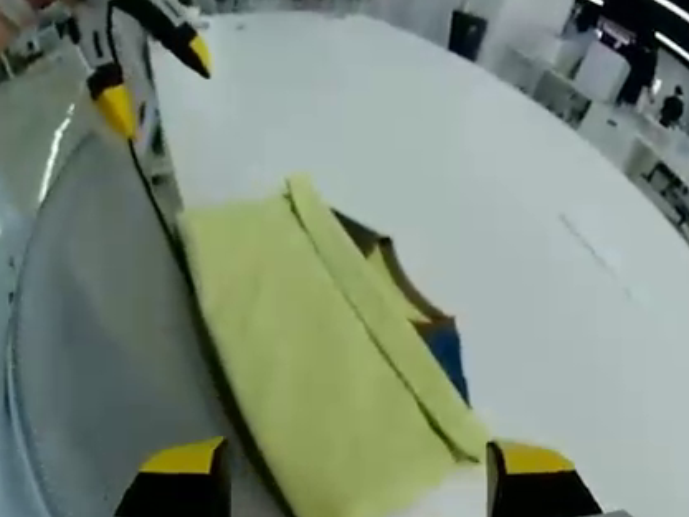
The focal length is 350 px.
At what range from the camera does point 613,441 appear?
0.897ft

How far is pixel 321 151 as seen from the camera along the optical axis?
532 millimetres

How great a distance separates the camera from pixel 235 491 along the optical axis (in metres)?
0.21

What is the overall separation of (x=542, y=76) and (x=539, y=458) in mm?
3482

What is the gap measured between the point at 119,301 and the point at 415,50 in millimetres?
1348

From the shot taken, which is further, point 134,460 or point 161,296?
point 161,296

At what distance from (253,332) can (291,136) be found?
36.8 cm

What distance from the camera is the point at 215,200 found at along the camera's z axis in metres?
0.42

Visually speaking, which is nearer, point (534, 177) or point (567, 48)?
point (534, 177)

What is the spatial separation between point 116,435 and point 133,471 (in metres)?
0.04

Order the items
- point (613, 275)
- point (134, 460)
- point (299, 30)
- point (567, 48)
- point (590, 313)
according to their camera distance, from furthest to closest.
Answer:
point (567, 48) → point (299, 30) → point (613, 275) → point (590, 313) → point (134, 460)

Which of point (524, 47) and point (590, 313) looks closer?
point (590, 313)

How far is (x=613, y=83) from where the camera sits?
1.62 m

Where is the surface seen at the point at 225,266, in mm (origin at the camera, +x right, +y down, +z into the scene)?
(-121, 7, 343)

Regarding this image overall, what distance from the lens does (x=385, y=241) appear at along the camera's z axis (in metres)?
0.41

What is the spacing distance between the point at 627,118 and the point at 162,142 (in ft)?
9.00

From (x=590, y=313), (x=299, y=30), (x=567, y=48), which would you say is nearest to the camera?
(x=590, y=313)

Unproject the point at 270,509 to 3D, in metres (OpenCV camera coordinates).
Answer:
(-0.058, 0.186, 0.209)

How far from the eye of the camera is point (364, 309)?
33.9cm

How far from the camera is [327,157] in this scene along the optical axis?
1.714 feet

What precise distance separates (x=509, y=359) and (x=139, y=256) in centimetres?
42.0

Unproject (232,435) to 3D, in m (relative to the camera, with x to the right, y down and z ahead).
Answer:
(-0.092, 0.139, 0.245)

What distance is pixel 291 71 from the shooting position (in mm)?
777
